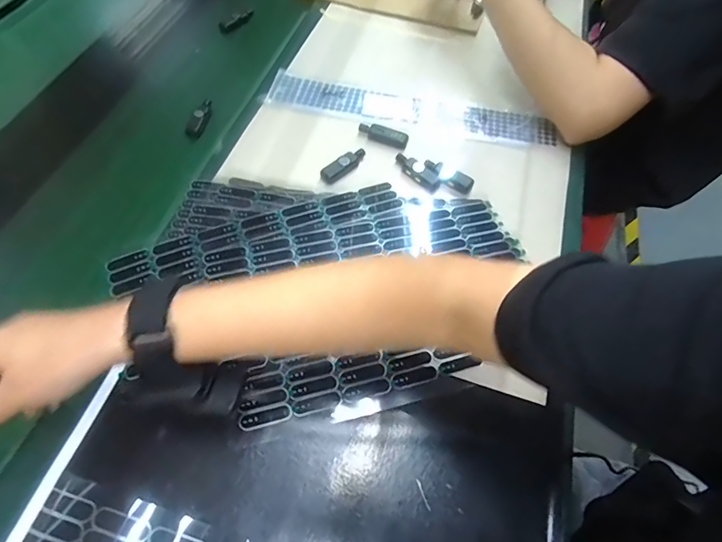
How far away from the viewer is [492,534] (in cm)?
31.4

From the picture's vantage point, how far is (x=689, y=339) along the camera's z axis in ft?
0.567

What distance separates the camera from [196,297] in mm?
262

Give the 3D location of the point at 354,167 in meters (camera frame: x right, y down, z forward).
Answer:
(-0.007, -0.114, 0.480)

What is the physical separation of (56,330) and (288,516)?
0.649 ft

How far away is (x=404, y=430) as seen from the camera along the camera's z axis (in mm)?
349

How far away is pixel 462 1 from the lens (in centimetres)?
68.0

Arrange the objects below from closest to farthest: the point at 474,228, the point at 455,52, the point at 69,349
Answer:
the point at 69,349 → the point at 474,228 → the point at 455,52

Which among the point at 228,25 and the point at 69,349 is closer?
the point at 69,349

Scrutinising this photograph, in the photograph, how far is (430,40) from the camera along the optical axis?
23.97 inches

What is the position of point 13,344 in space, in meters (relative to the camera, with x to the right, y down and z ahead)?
(-0.199, 0.042, 0.249)

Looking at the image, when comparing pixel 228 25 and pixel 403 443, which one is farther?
pixel 228 25

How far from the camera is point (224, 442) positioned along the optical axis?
333mm

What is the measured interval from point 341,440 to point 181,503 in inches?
4.77

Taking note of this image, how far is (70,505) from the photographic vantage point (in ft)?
0.990

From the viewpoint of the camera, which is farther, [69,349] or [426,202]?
[426,202]

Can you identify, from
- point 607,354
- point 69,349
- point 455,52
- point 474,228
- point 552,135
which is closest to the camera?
point 607,354

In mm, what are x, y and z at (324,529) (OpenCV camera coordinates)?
(-26, 184, 310)

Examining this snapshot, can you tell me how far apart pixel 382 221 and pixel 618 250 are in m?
1.192

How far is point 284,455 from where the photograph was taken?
33.2 cm

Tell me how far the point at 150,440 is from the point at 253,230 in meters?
0.200

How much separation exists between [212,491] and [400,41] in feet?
1.892

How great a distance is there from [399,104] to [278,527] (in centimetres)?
46.7
